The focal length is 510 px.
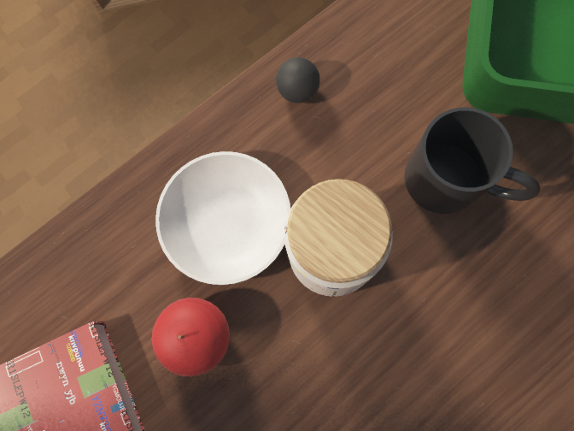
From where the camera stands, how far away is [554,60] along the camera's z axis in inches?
19.71

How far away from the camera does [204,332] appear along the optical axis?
405mm

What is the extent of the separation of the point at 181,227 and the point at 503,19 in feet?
1.26

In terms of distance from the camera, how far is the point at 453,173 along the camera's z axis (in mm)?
479

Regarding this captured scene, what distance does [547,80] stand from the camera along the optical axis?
19.54 inches

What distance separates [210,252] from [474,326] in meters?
0.25

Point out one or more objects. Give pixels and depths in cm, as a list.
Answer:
- ball (297, 79): 46.7 cm
- bowl (222, 218): 47.9 cm
- mug (464, 162): 48.1 cm
- jar (337, 237): 35.8 cm

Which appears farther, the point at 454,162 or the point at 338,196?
the point at 454,162

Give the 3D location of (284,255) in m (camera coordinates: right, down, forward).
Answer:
(-0.002, 0.037, 0.473)

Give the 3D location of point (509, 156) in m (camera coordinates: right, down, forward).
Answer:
(0.177, -0.046, 0.404)

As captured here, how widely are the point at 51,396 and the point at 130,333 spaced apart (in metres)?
0.08

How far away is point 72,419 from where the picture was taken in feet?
1.39

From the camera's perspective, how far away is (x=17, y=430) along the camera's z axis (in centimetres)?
42.4

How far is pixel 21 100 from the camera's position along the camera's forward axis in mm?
1419

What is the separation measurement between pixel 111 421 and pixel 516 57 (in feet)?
1.66

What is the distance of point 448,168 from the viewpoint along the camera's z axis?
1.575 feet

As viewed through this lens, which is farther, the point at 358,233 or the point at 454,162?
the point at 454,162
